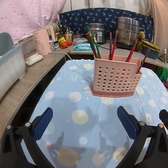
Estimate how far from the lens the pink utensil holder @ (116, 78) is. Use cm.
24.4 centimetres
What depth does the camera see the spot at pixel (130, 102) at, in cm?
26.4 centimetres
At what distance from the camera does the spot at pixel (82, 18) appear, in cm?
85.8 centimetres
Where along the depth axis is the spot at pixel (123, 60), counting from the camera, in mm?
261 millimetres
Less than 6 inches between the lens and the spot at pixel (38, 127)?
yes
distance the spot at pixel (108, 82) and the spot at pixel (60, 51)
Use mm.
543 millimetres
